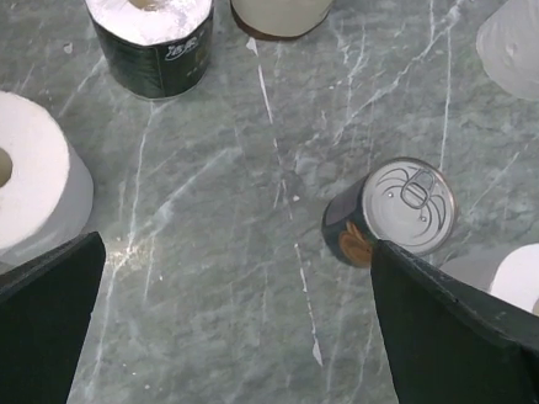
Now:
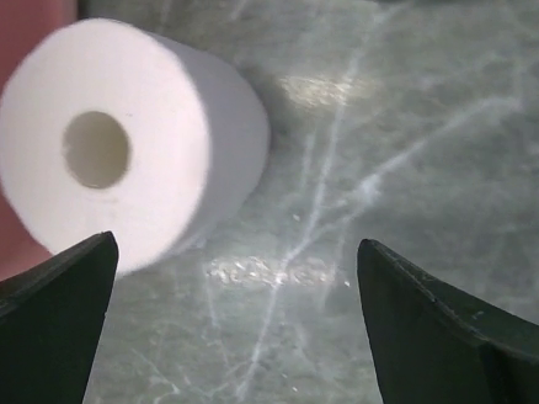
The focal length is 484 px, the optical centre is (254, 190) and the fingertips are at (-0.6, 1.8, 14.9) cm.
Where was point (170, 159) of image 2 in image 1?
[43, 167]
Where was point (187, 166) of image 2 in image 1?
[56, 171]
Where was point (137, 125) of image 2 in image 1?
[18, 149]
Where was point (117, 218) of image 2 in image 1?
[3, 209]
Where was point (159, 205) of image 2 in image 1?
[35, 196]
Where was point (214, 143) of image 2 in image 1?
[71, 158]
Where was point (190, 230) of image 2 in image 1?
[55, 216]
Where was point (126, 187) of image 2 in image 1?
[9, 188]
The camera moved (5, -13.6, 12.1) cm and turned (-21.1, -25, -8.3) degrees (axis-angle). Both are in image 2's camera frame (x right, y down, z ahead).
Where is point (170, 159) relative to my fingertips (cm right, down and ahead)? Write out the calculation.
Match in image 1: (43, 167)
Lens distortion: small
Corrected for the turn = (43, 167) rotated by (21.1, 25, 8.3) degrees = (278, -32)
Disparity in y = -32 - 159 = -191 px
Pixels from centre = -32 - 190 = -222 px
Depth = (focal length * move down - pixels from centre * move ahead) / disparity = (484 * (-13.6) - (-222) * 12.1) / (-191) = (-6582.4 - (-2686.2)) / (-191) = -3896.2 / (-191) = 20.4 cm
Right of the camera = (x - centre x) * depth / focal length = (170 - 254) * 20.4 / 484 = -3.5 cm
Down from the camera = (y - centre y) * depth / focal length = (159 - 190) * 20.4 / 484 = -1.3 cm
Offset = (right, down, depth) - fingertips = (-3.5, -1.3, 20.4) - (-0.6, 1.8, 14.9) = (-2.9, -3.1, 5.5) cm
Is that point where the fingertips would close? no
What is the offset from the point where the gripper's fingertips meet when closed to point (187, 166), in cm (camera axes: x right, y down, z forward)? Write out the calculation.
Match in image 1: (56, 171)
Lens distortion: small
Corrected for the turn = (56, 171) rotated by (21.1, 25, 8.3) degrees = (290, -27)
Disparity in y = -27 - 166 = -193 px
Pixels from centre = -27 - 190 = -217 px
Depth = (focal length * move down - pixels from centre * move ahead) / disparity = (484 * (-13.6) - (-217) * 12.1) / (-193) = (-6582.4 - (-2625.7)) / (-193) = -3956.7 / (-193) = 20.5 cm
Right of the camera = (x - centre x) * depth / focal length = (187 - 254) * 20.5 / 484 = -2.8 cm
Down from the camera = (y - centre y) * depth / focal length = (166 - 190) * 20.5 / 484 = -1.0 cm
Offset = (right, down, depth) - fingertips = (-2.8, -1.0, 20.5) - (-0.6, 1.8, 14.9) = (-2.2, -2.8, 5.6) cm
Is that point where the fingertips would close? no
